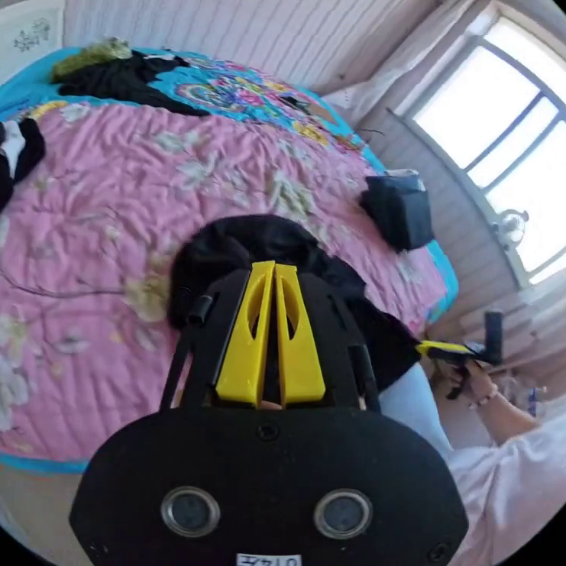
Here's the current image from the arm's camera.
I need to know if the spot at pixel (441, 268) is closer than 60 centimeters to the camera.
No
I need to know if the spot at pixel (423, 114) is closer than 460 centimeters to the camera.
Yes
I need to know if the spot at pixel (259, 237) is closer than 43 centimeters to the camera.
No
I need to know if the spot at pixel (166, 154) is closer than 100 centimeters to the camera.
Yes
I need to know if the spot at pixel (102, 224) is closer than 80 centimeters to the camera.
Yes
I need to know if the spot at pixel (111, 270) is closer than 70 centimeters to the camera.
Yes
